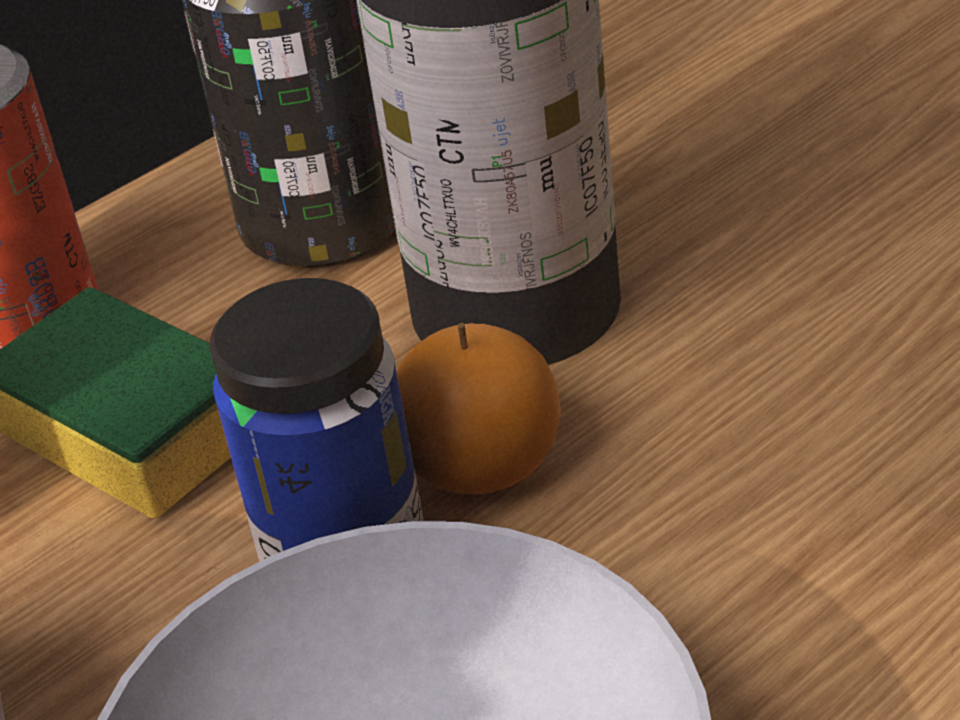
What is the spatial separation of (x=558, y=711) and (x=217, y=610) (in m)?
0.113

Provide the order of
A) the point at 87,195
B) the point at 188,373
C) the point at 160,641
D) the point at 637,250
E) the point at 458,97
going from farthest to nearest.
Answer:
the point at 87,195, the point at 637,250, the point at 188,373, the point at 458,97, the point at 160,641

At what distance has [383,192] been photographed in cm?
76.1

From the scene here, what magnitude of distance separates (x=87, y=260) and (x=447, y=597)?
261 mm

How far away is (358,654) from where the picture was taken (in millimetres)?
578

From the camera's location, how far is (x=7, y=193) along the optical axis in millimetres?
691

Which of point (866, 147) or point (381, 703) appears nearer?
point (381, 703)

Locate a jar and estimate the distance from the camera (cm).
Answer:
[312,413], 56.3 cm

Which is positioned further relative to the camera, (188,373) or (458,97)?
(188,373)

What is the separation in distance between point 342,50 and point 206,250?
0.429 ft

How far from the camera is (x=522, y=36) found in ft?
2.006

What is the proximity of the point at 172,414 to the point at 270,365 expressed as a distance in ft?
0.348

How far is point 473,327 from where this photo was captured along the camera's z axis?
638 millimetres

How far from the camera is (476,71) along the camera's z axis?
617 mm

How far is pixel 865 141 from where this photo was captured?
2.629 ft

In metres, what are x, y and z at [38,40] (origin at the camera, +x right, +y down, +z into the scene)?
(-0.565, -0.409, 2.261)

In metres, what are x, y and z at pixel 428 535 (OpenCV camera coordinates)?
(-0.017, 0.057, 0.575)

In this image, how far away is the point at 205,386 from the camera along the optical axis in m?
0.662
